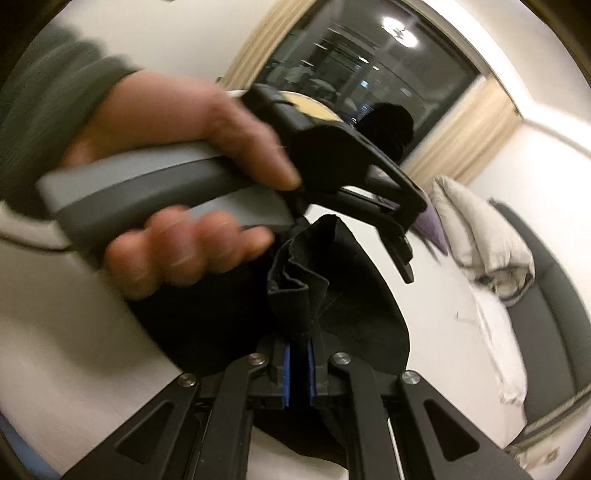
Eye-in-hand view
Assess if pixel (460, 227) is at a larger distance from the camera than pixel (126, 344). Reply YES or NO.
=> YES
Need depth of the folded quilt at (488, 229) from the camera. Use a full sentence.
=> The camera sees the folded quilt at (488, 229) at a depth of 115.7 centimetres.
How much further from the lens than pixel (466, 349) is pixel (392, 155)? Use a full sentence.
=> Measured from the camera, pixel (392, 155) sits behind pixel (466, 349) by 153.8 centimetres.
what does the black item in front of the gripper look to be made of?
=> It looks like soft fabric.
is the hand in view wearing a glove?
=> No, it's bare.
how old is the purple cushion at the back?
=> Can't tell from the photo.
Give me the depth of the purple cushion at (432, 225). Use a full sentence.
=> Relative to the camera, the purple cushion at (432, 225) sits at a depth of 78.7 centimetres.
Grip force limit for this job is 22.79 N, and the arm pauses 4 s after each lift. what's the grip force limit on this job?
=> The grip force limit is 22.79 N.
